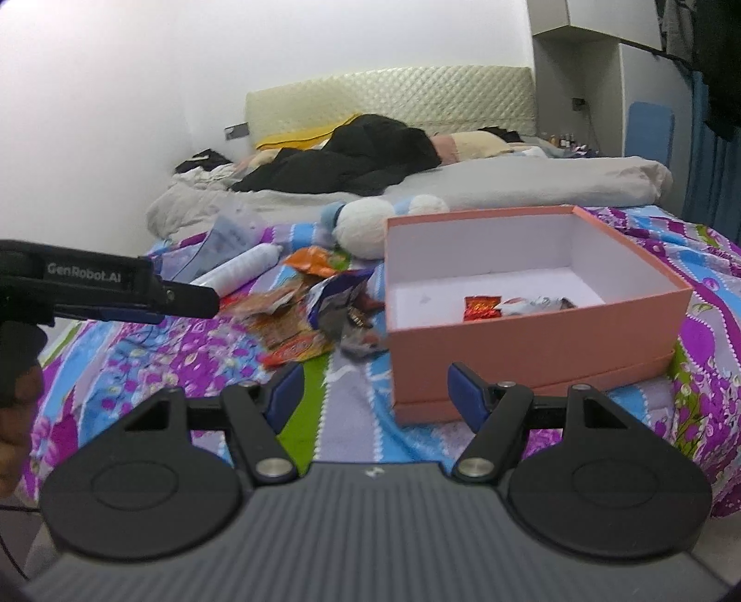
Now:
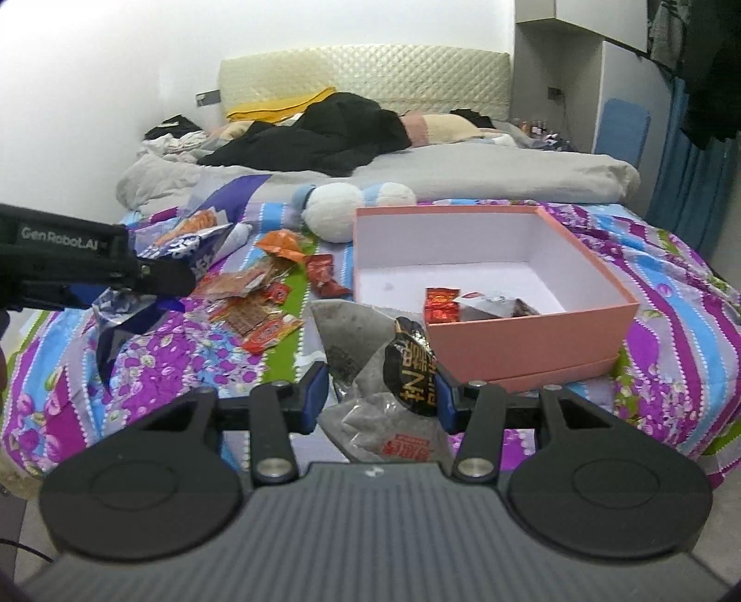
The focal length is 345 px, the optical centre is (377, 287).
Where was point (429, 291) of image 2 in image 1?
[468, 299]
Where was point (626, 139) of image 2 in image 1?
[653, 142]
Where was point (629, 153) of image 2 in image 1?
[658, 155]
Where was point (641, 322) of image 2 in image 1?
[693, 316]
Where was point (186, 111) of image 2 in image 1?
[215, 145]
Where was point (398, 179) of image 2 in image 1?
[429, 192]
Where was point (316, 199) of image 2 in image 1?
[346, 216]
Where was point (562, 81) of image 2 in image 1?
[585, 90]
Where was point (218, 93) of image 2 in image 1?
[246, 126]
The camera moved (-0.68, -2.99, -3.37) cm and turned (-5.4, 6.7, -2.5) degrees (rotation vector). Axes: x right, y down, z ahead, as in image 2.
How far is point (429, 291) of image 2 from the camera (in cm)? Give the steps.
Same point in image 1: (468, 299)
Lens distortion: small
Without the rotation = (468, 299) rotated by (5.4, -6.7, 2.5) degrees = (426, 270)
Disparity in y = 270 - 291 = -21 px
Pixels from centre = 270 - 287 = -17 px
Depth = (focal length * move down - pixels from centre * move ahead) / disparity = (345 * (-2.99) - (-17) * (-3.37)) / (-21) = (-1031.55 - 57.29) / (-21) = -1088.84 / (-21) = 51.8 cm
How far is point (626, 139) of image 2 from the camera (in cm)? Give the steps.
Same point in image 1: (653, 142)
Lens distortion: too large to triangulate
Estimated depth: about 136.8 cm
